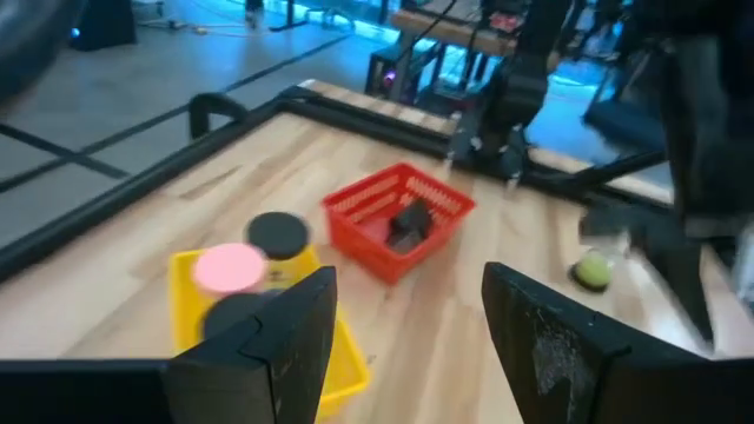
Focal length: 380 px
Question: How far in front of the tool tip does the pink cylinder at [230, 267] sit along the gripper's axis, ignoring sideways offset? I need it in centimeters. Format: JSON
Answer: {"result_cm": 12.2}

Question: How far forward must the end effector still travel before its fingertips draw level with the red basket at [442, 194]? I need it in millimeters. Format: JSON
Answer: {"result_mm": 356}

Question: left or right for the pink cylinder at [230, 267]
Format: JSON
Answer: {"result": "left"}

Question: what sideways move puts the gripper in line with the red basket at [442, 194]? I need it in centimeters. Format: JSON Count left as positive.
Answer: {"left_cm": -6.6}

